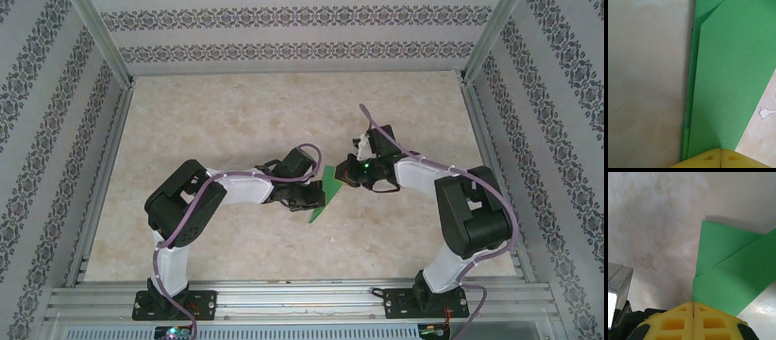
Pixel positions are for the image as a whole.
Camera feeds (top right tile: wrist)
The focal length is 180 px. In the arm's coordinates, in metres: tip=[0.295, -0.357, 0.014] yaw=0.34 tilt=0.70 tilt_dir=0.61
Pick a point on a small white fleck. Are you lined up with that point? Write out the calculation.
Small white fleck: at (766, 113)
Where the gripper would land, going straight down: (718, 156)
Offset right in the picture ≈ 0.039 m
Offset up in the picture ≈ 0.016 m
Picture right, in the arm's axes = (cos(yaw), sin(yaw)) = (cos(0.34), sin(0.34)) = (0.943, 0.333)
Picture up, in the arm's axes = (-sin(yaw), cos(yaw)) = (-0.333, 0.943)
Move = offset right × picture right + offset up × picture up = 0.039 × (0.943, 0.333) + 0.016 × (-0.333, 0.943) = (0.031, 0.028) m
Target = tip + move = (0.295, -0.357) + (0.031, 0.028) = (0.326, -0.329) m
Length of the move = √(0.031² + 0.028²) = 0.042 m
Lined up (within 0.02 m)? 0.042 ≥ 0.02, so no
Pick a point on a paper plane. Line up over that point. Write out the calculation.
Paper plane: at (741, 70)
Where the gripper would land, going straight down: (718, 156)
Offset right in the picture ≈ 0.010 m
Offset up in the picture ≈ 0.046 m
Picture right, in the arm's axes = (cos(yaw), sin(yaw)) = (cos(0.34), sin(0.34)) = (0.943, 0.333)
Picture up, in the arm's axes = (-sin(yaw), cos(yaw)) = (-0.333, 0.943)
Move = offset right × picture right + offset up × picture up = 0.010 × (0.943, 0.333) + 0.046 × (-0.333, 0.943) = (-0.006, 0.047) m
Target = tip + move = (0.295, -0.357) + (-0.006, 0.047) = (0.289, -0.310) m
Length of the move = √((-0.006)² + 0.047²) = 0.047 m
Lined up to begin with (within 0.02 m)? 0.047 ≥ 0.02, so no
